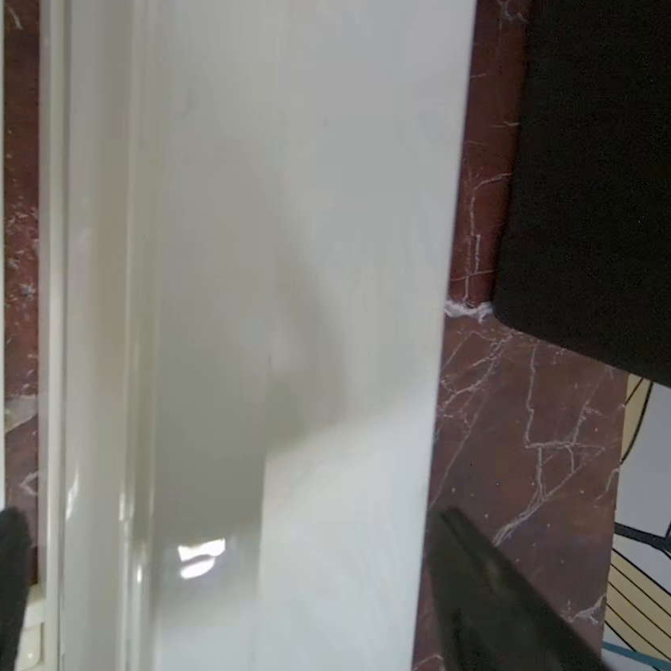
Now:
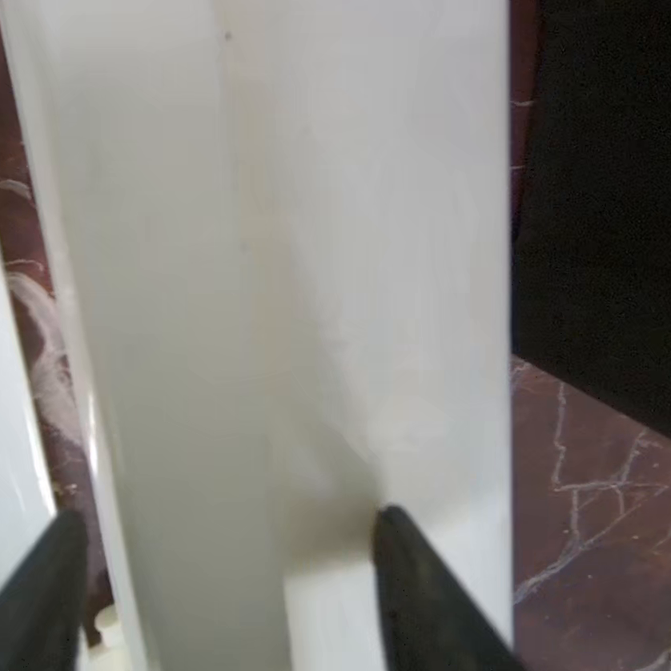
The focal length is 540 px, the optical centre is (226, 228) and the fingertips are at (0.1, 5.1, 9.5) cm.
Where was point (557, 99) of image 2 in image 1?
[537, 121]
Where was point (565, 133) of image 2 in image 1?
[543, 147]
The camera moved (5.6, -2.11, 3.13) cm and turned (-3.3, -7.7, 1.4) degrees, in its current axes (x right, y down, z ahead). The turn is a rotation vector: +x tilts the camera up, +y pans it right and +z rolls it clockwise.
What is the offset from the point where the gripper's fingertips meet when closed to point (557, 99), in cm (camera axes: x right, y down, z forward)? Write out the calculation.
Same point in image 1: (537, 121)
Lens distortion: small
With the camera's turn undone = (537, 121) rotated by (3.3, 7.7, -1.4) degrees = (645, 67)
Shift in x = 645 - 557 = 88 px
Pixels from centre = 645 - 226 = 419 px
Depth = (focal length × move right - pixels from centre × move ahead) / shift = (540 × 5.6 - 419 × 3.13) / 88 = (3024 - 1311.47) / 88 = 1712.53 / 88 = 19.5 cm
Right of the camera ≈ 12.0 cm
Down from the camera ≈ -4.3 cm
From the fingertips = (right, down, depth) - fingertips = (12.0, -4.3, 19.5) - (0.1, 5.1, 9.5) = (11.9, -9.4, 10.0) cm
Would the fingertips close on that exact spot? no
